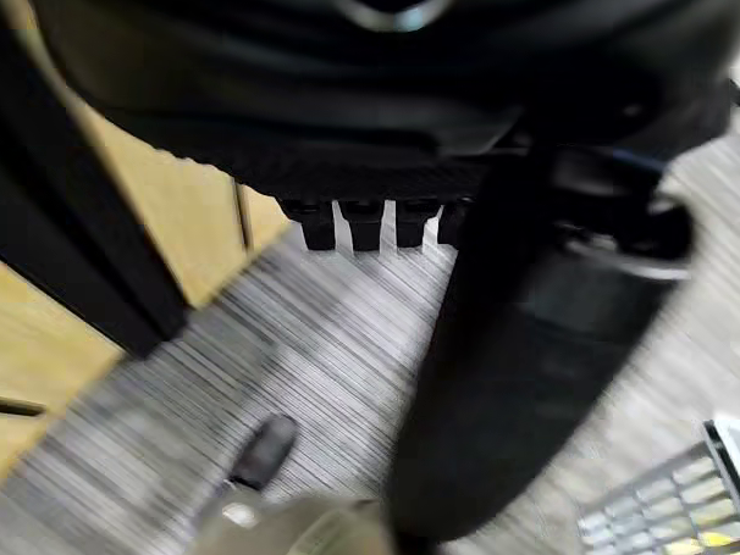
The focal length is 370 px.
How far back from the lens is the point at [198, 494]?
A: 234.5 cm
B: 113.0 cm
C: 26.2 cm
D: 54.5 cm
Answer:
D
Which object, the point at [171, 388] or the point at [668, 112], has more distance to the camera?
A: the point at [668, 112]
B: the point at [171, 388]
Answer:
B
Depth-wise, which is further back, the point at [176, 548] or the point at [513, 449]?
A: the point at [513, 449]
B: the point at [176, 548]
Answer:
B
